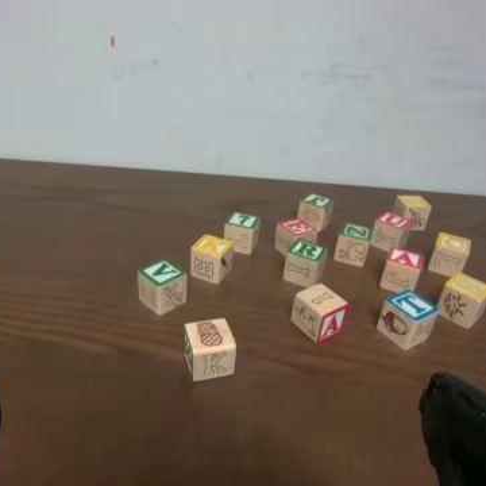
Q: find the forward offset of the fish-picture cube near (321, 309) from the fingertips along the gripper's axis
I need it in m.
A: 0.203
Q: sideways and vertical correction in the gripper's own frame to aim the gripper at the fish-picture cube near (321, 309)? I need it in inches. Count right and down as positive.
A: (3.4, 4.6)
